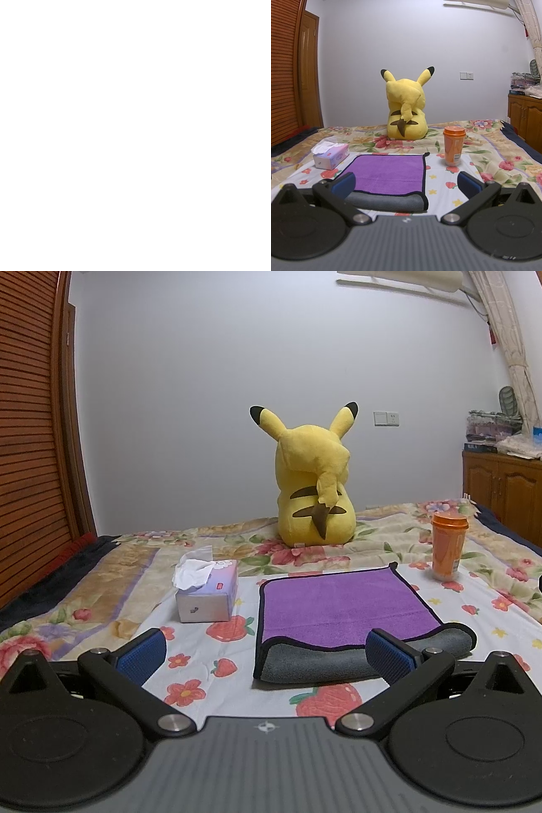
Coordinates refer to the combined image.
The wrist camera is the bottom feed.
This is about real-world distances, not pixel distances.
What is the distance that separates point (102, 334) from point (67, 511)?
1498 millimetres

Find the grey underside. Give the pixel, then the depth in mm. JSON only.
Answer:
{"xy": [320, 661], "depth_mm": 351}

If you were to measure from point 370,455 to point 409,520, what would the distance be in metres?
0.911

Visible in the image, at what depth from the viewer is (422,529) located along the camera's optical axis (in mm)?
948

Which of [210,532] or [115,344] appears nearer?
[210,532]

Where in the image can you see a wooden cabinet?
(532, 496)

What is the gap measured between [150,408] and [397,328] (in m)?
1.666

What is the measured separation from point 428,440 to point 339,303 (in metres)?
1.074

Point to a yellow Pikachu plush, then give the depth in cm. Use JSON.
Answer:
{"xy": [315, 484], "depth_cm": 85.2}

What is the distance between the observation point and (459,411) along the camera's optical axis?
5.581ft

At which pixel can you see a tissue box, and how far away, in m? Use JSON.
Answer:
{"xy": [209, 592], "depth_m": 0.495}

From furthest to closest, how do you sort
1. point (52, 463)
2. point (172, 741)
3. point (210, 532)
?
1. point (210, 532)
2. point (52, 463)
3. point (172, 741)

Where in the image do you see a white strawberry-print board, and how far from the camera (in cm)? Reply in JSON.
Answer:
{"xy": [515, 638], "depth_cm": 35.0}

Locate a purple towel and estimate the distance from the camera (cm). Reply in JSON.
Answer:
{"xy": [332, 609], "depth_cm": 51.1}

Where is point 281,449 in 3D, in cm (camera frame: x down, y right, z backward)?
(-26.2, 2.9, -85.1)

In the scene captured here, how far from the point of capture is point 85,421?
1.650 metres

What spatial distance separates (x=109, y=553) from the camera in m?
0.854

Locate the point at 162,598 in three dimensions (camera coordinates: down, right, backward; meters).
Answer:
(0.118, -0.228, -0.617)

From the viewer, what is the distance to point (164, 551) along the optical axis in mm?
911

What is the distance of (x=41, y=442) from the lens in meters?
0.695

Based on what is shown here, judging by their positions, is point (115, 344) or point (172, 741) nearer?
point (172, 741)

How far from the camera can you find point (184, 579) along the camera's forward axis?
1.676 feet

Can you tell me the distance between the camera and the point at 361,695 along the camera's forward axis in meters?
0.317
